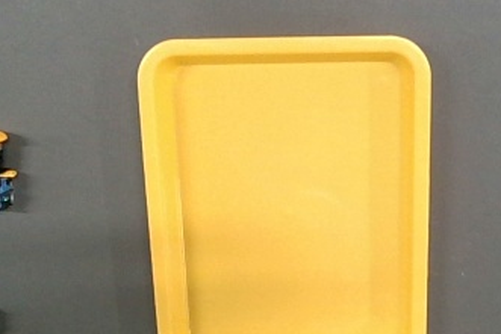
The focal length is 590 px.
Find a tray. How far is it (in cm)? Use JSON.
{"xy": [286, 144], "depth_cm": 56.6}
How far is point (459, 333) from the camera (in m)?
0.60
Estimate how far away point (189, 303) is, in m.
0.60
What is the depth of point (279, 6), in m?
0.54
